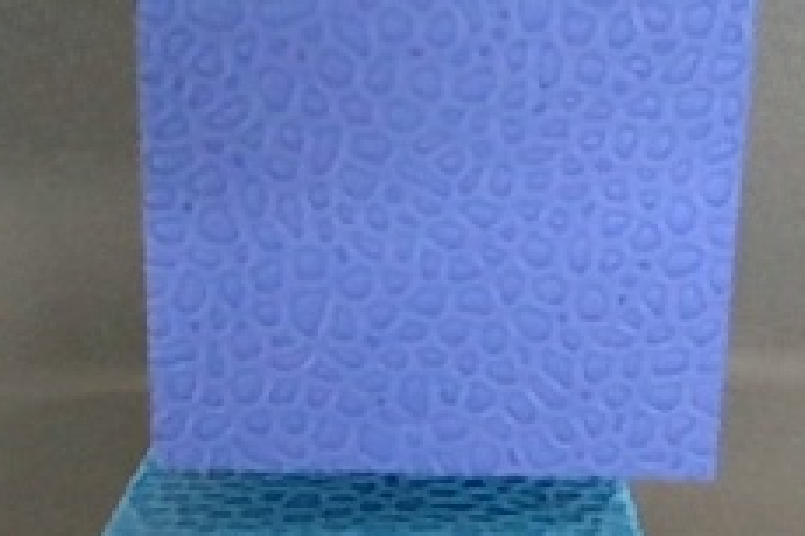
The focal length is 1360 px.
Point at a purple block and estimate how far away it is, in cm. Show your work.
Position in the image: (442, 124)
Opposite edges: (146, 179), (737, 193)
Size in pixels = √((737 − 146)² + (193 − 179)²) = 591 px
Actual size ≈ 5.8 cm
Depth = focal length × actual size ÷ size in pixels = 1360 × 5.8 ÷ 591 = 13.3 cm
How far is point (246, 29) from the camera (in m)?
0.13
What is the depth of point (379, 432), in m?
0.14
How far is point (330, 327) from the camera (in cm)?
13.8
